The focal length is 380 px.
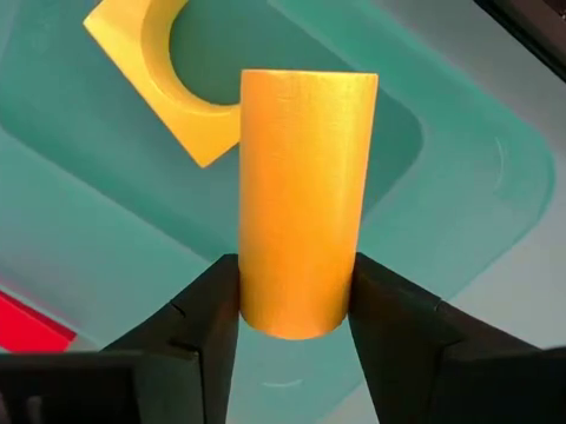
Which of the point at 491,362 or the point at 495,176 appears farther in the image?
the point at 495,176

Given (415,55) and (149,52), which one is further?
(415,55)

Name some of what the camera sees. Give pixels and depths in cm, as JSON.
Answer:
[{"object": "yellow block", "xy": [308, 199], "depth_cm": 8.2}, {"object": "teal bin", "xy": [478, 199], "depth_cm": 17.3}]

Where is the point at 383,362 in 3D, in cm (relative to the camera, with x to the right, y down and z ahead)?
(2.1, 3.2, 8.3)

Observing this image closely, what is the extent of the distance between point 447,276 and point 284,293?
0.13m

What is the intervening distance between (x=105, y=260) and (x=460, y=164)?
0.17 metres

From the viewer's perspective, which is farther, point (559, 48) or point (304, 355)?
point (304, 355)

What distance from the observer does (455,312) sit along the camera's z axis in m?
0.07

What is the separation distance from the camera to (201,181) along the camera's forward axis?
6.86 inches

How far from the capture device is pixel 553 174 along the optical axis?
0.17 meters

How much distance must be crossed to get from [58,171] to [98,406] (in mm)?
170

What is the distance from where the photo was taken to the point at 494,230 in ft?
0.58

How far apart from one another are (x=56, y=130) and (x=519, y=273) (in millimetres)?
225

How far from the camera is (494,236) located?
17.9 centimetres

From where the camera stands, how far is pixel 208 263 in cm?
18.9

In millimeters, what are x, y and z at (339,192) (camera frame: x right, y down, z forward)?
(12, -4, 84)

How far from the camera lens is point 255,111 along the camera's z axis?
0.261 ft

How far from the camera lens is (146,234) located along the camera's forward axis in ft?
0.60
